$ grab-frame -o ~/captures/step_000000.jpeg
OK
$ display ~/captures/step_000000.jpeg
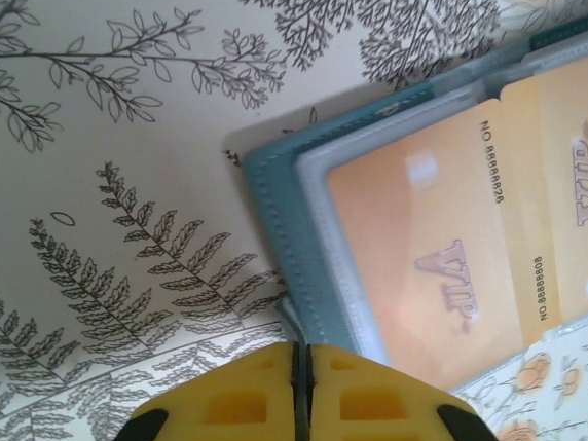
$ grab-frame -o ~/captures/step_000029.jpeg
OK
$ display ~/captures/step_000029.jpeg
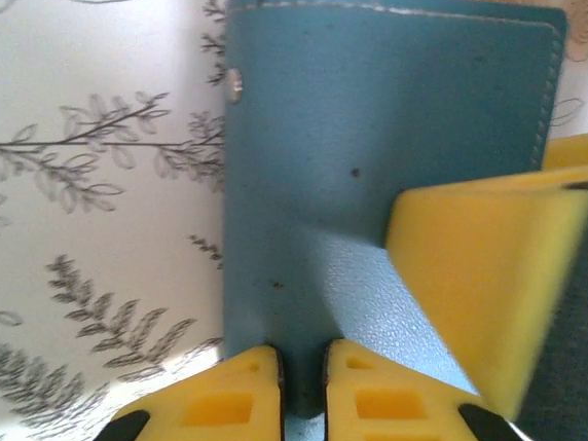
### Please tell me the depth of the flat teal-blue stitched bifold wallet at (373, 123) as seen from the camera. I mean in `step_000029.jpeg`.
3.1 in

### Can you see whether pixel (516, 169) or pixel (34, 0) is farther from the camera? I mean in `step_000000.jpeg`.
Pixel (516, 169)

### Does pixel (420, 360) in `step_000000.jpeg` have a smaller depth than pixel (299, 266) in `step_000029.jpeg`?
No

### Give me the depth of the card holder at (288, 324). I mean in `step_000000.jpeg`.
4.6 in

